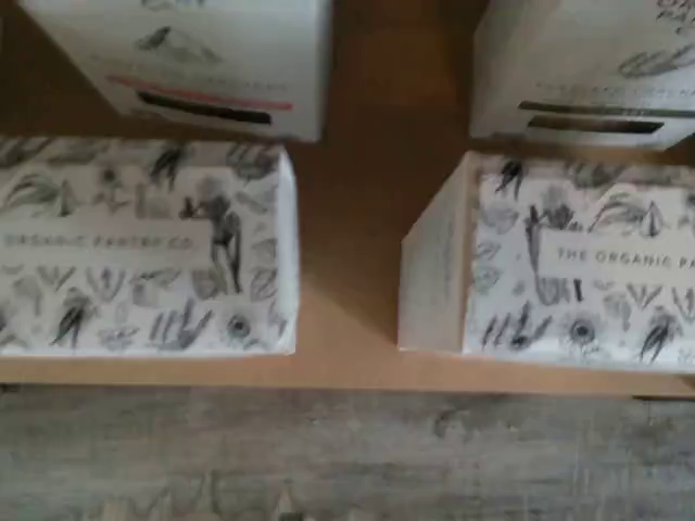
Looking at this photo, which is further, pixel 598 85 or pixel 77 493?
pixel 77 493

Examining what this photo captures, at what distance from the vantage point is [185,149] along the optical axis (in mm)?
202

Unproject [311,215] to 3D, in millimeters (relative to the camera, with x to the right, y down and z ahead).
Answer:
(-27, -34, 387)

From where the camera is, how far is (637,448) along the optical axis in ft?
1.497

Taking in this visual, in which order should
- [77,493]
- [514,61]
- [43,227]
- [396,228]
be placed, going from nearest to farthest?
1. [43,227]
2. [514,61]
3. [396,228]
4. [77,493]

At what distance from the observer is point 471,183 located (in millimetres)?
204

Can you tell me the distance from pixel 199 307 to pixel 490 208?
0.305 ft

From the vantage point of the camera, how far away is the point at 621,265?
201 mm

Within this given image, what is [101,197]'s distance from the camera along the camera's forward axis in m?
0.195

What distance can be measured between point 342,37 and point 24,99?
19.1 cm

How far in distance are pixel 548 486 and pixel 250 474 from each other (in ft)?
0.661

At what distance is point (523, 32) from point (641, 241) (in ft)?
0.431

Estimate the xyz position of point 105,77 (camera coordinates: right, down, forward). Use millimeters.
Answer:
(-124, -96, 325)

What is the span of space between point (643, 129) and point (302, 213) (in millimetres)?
198

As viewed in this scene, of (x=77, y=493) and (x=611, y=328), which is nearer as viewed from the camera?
(x=611, y=328)

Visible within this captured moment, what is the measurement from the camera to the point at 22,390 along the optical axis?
432mm

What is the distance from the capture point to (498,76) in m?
0.332

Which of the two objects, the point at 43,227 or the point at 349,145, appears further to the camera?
the point at 349,145

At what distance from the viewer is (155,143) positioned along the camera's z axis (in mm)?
202

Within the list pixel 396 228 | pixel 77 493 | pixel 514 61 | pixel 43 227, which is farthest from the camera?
pixel 77 493

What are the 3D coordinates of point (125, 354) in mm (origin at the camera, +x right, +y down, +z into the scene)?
(-70, 25, 199)

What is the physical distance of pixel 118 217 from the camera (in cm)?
19.5

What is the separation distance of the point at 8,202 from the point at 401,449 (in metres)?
0.316
